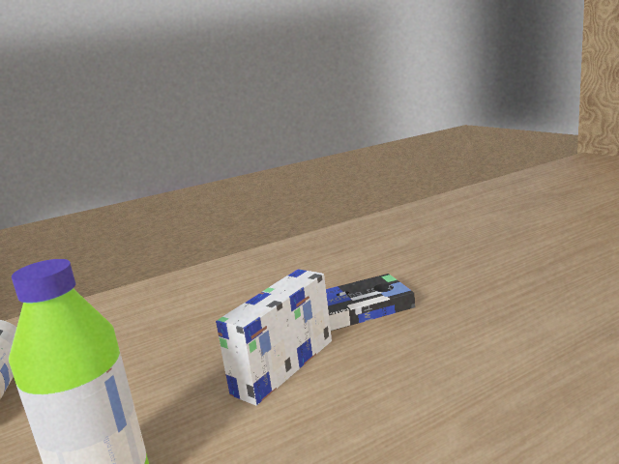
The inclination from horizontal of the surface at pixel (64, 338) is 63°.
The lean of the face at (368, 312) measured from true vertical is 0°.
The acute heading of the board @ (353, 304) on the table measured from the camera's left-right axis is 19°.
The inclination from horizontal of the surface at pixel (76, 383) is 89°.
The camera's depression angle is 19°.
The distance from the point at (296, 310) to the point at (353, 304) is 93 mm.
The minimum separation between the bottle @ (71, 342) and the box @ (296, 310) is 80 mm.
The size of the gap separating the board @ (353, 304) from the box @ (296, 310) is 5 mm.
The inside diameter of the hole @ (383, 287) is 20 mm.
